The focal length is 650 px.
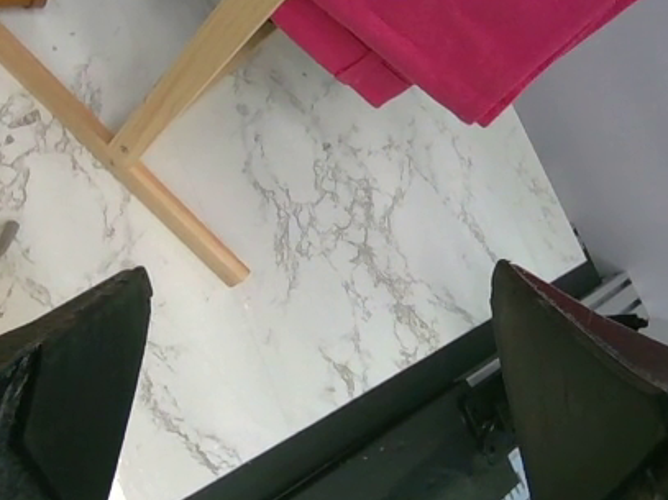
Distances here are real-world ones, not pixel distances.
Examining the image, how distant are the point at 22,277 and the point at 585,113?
0.730m

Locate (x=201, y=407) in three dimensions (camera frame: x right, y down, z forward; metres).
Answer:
(-0.099, 0.117, 0.489)

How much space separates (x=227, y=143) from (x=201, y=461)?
0.876ft

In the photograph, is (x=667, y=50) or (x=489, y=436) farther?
(x=667, y=50)

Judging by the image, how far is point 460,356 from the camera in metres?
0.670

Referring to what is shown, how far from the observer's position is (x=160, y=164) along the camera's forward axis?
20.73 inches

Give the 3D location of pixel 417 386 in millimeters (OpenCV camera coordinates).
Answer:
(79, 128, 624)

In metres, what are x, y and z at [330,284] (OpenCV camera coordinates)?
(-0.003, 0.031, 0.595)

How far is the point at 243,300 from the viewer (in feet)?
1.761

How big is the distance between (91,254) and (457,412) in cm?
37.2

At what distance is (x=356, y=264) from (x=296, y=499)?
0.216m

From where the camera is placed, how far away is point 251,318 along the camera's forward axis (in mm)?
536

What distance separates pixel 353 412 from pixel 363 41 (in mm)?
316

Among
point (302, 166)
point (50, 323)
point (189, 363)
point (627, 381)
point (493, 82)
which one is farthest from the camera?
point (302, 166)

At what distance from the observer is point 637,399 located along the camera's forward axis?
0.264 ft

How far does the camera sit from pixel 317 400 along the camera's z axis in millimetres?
551

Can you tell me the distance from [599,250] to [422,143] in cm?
35.5

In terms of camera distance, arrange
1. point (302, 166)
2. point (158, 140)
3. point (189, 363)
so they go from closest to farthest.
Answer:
point (189, 363) → point (158, 140) → point (302, 166)

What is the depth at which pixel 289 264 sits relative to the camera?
0.576m

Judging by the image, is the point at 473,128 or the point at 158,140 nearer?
the point at 158,140

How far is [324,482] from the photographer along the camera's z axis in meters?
0.527

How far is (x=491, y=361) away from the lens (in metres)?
0.693
